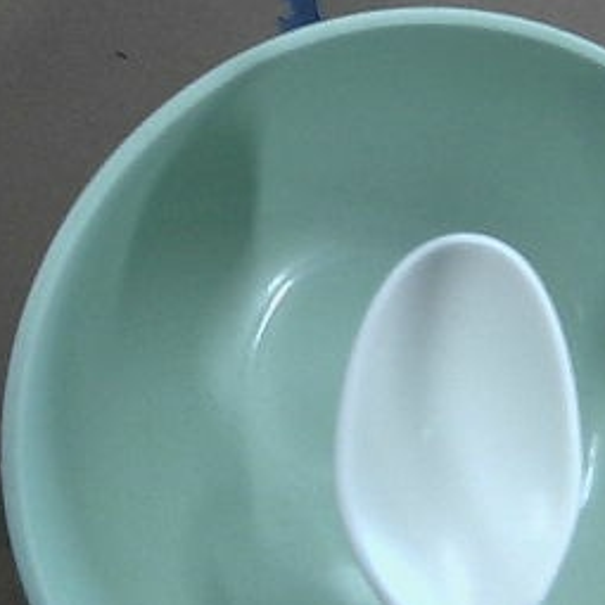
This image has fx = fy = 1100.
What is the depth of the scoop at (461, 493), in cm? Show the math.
Actual size ≈ 3.8 cm
Edges: (338, 493), (584, 493)
Size in the image = 584 - 338 = 246 px
Distance from the camera = focal length · actual size / size in the image = 1100 · 3.8 / 246 = 17.0 cm
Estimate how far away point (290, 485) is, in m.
0.218
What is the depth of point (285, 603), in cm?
21.4
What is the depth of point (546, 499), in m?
0.167
